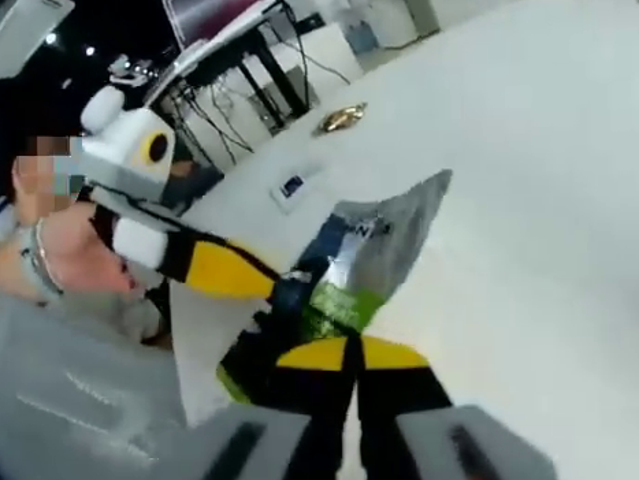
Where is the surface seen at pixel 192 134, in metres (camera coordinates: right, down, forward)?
(-0.800, -0.622, 1.557)

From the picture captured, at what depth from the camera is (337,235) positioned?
0.158 metres

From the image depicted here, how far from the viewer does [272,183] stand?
1.003 feet

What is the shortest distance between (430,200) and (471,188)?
0.175 feet

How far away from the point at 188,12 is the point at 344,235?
0.698 metres

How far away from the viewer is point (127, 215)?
142 millimetres

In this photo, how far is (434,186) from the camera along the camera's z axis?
13.6cm

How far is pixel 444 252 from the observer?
147 millimetres

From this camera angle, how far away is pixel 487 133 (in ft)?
0.604

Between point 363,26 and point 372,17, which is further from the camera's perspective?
point 363,26

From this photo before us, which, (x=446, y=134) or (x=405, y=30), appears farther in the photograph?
(x=405, y=30)

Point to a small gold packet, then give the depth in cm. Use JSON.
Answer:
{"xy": [344, 118], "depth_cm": 32.6}

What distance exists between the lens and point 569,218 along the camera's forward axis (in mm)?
110

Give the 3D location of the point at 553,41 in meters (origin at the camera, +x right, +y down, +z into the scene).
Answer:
(0.316, -0.266, 0.219)

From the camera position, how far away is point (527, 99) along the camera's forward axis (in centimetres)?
18.3

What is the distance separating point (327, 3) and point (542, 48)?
171.12 inches

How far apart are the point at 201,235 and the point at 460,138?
0.202 m

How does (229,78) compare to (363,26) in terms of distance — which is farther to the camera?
(363,26)
